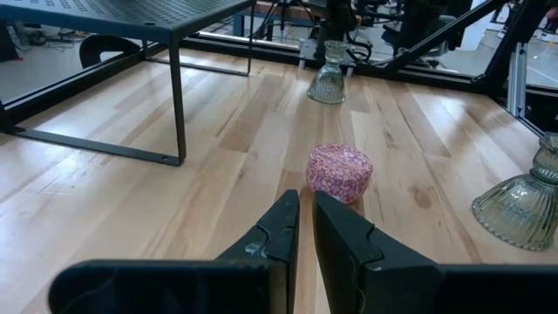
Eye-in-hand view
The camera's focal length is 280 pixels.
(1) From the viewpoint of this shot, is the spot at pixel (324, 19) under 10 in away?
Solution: No
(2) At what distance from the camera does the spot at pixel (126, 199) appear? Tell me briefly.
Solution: The range from the camera to the spot at pixel (126, 199) is 9.9 in.
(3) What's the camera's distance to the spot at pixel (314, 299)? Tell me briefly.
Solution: From the viewpoint of this photo, the spot at pixel (314, 299) is 7.7 in away.
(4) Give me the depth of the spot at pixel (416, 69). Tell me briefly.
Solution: The z-distance from the camera to the spot at pixel (416, 69) is 25.3 in.
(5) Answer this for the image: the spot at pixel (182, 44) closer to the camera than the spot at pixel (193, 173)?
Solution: No
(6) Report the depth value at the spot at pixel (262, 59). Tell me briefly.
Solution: From the lens, the spot at pixel (262, 59) is about 25.4 in away.
